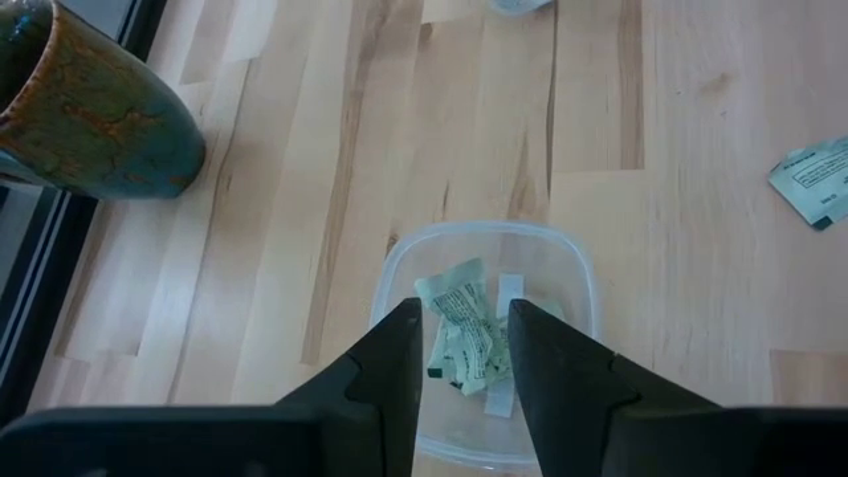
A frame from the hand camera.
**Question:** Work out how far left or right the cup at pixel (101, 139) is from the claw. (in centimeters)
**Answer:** left by 19.3

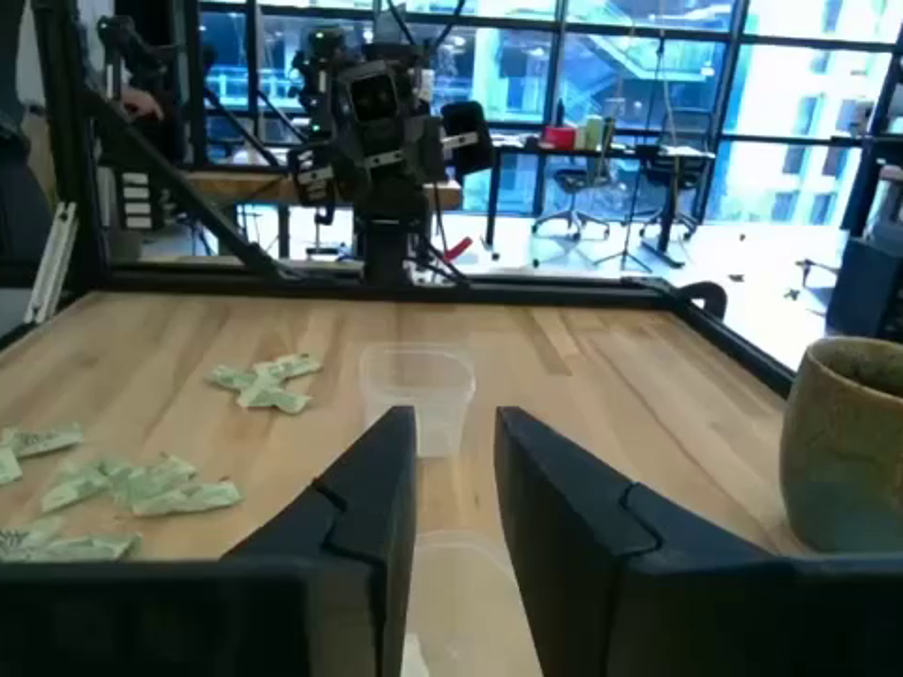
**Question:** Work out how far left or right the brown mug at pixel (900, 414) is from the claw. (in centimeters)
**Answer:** right by 23.0

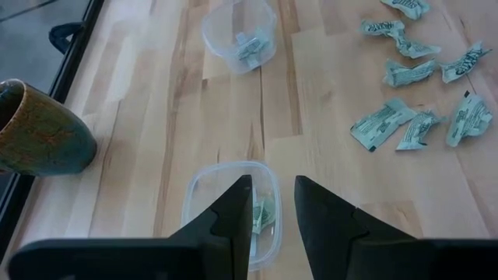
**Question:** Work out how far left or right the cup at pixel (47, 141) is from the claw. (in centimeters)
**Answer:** left by 24.1

